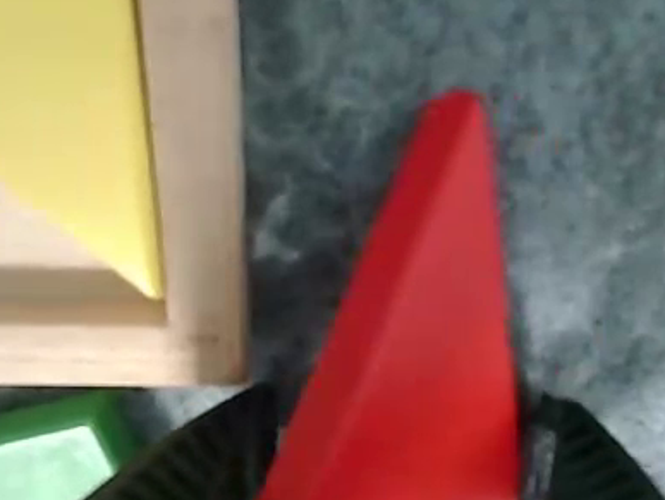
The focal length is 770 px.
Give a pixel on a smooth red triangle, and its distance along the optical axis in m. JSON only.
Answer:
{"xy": [396, 368], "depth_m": 0.096}

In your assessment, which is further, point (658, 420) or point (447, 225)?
point (658, 420)

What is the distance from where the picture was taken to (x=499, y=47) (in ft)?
0.325

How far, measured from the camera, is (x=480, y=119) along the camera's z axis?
9.6cm

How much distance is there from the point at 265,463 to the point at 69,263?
0.040 metres

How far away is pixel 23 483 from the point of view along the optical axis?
11.6cm

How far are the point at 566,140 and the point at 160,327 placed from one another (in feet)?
0.197

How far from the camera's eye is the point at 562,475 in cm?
10.1

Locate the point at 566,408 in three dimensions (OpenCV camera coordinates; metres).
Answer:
(0.034, 0.023, 0.114)

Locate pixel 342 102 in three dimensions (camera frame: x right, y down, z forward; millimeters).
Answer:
(1, -19, 102)

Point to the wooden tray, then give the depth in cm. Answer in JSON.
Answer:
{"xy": [188, 110], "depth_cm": 9.3}

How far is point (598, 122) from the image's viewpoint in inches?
4.05

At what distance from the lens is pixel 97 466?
4.52 inches

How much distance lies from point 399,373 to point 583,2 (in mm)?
51

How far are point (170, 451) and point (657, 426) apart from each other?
75 mm

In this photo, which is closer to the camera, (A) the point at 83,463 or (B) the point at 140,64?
(B) the point at 140,64

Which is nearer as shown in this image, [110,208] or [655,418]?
[110,208]

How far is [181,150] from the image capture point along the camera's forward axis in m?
0.095

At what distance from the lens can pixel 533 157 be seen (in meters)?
0.105
